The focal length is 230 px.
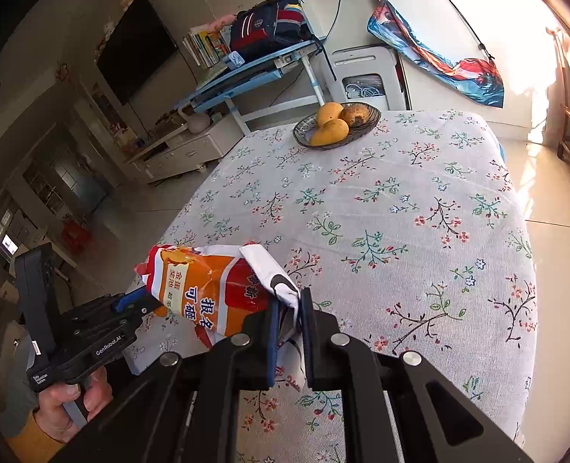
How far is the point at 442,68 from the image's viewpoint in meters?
0.59

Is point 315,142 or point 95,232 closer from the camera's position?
point 315,142

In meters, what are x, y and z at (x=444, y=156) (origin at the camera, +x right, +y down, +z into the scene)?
(0.191, -0.092, 0.221)

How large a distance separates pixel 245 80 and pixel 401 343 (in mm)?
1130

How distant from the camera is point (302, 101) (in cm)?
112.6

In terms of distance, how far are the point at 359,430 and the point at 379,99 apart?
3.947 ft

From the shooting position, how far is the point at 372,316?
0.15 meters

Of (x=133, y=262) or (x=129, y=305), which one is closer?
(x=129, y=305)

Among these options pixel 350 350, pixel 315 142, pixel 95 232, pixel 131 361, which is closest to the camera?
pixel 350 350

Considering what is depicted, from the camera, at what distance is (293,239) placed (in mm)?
240

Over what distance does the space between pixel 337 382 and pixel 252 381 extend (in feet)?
0.09

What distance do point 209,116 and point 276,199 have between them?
4.803 ft

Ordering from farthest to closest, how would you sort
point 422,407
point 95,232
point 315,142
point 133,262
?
point 95,232 > point 133,262 > point 315,142 > point 422,407

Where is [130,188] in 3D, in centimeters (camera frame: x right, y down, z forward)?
(-238.6, -68.3, 293.8)

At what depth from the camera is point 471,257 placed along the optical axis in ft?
0.46

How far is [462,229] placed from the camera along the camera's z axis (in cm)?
15.9

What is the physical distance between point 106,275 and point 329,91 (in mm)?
2119

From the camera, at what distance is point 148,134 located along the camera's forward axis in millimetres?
2160

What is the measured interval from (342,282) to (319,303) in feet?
0.09

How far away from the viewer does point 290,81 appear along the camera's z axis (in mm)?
1203

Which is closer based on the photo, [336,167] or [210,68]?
[336,167]

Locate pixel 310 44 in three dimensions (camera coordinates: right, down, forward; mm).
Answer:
(108, -835, 777)

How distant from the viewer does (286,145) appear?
39.4 cm
